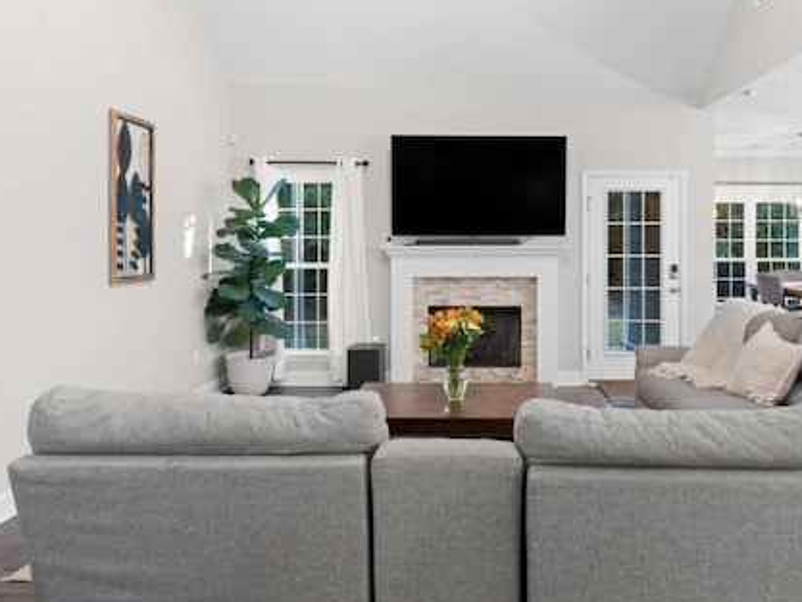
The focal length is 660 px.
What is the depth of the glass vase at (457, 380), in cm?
374.6
